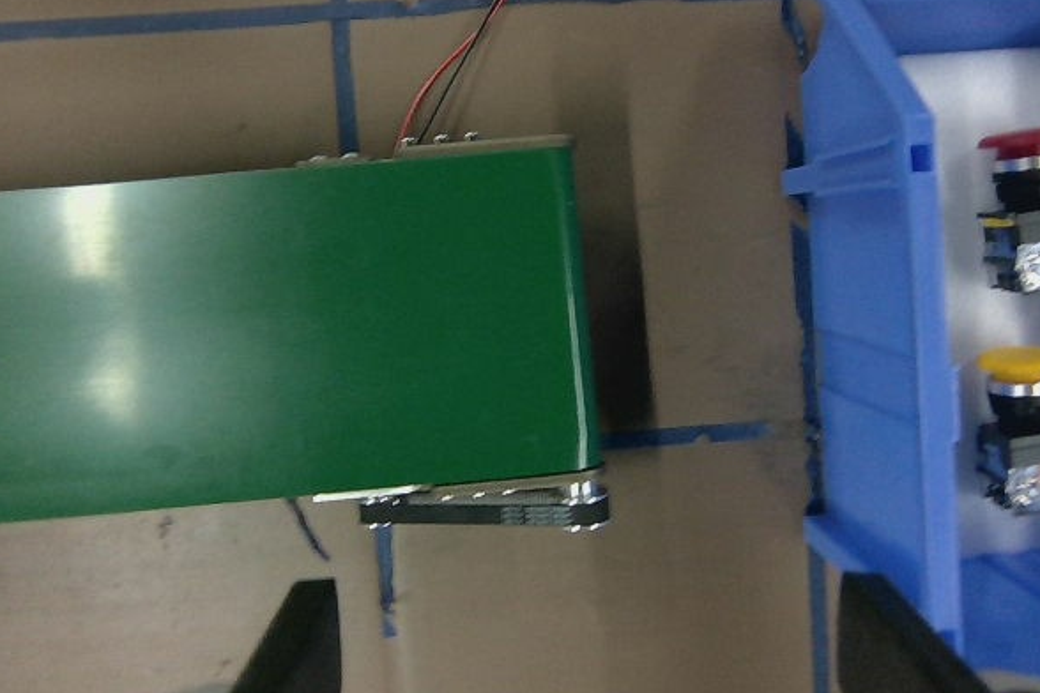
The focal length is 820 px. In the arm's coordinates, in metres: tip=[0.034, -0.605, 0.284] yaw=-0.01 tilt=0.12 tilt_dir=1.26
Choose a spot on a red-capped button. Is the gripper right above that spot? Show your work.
Red-capped button: pixel (1037, 140)
Spot straight below the gripper: (535, 425)
Error right in the image ≈ 0.239 m
Error up in the image ≈ 0.127 m
Image right, in the arm's axes = (cos(yaw), sin(yaw)) = (cos(-0.01), sin(-0.01)) = (1.000, -0.010)
Image up, in the arm's axes = (-sin(yaw), cos(yaw)) = (0.010, 1.000)
Move = error right × image right + error up × image up = 0.239 × (1.000, -0.010) + 0.127 × (0.010, 1.000) = (0.240, 0.125) m
Target = tip + move = (0.034, -0.605) + (0.240, 0.125) = (0.274, -0.480) m
Distance to move = √(0.240² + 0.125²) = 0.271 m
Lined up (within 0.02 m)? 0.271 ≥ 0.02, so no
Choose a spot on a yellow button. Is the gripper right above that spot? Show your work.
Yellow button: pixel (1012, 365)
Spot straight below the gripper: (535, 425)
Error right in the image ≈ 0.231 m
Error up in the image ≈ 0.021 m
Image right, in the arm's axes = (cos(yaw), sin(yaw)) = (cos(-0.01), sin(-0.01)) = (1.000, -0.010)
Image up, in the arm's axes = (-sin(yaw), cos(yaw)) = (0.010, 1.000)
Move = error right × image right + error up × image up = 0.231 × (1.000, -0.010) + 0.021 × (0.010, 1.000) = (0.231, 0.019) m
Target = tip + move = (0.034, -0.605) + (0.231, 0.019) = (0.265, -0.586) m
Distance to move = √(0.231² + 0.019²) = 0.232 m
Lined up (within 0.02 m)? 0.232 ≥ 0.02, so no
